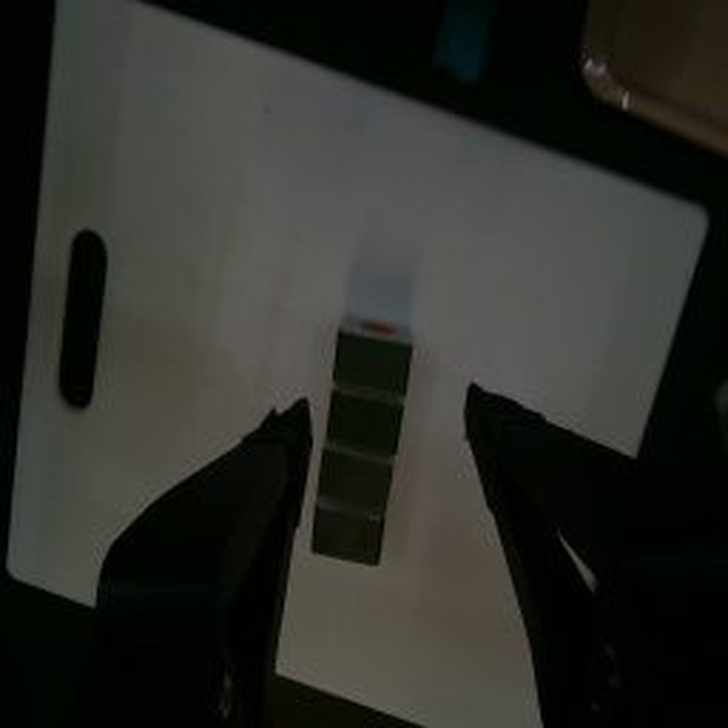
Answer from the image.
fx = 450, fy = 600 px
### How much distance separates the camera from the point at (558,288)?
about 24.7cm

### What's the distance to the point at (359,46) from the camera position?
about 23.5cm

### Tell me the distance between the point at (558,288) and the point at (447,700).
about 20.3cm

